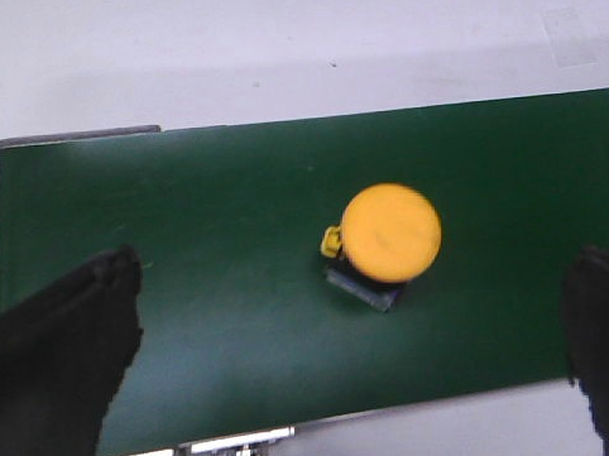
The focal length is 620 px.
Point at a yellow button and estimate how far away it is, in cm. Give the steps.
Location: (391, 225)
Endpoints: (341, 233), (440, 233)
Size in the image = 440 - 341 = 99 px
Real size ~ 4.1 cm
Distance = focal length * real size / size in the image = 620 * 4.1 / 99 = 25.7 cm
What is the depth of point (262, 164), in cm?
31.5
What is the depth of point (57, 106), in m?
0.39
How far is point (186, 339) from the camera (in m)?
0.28
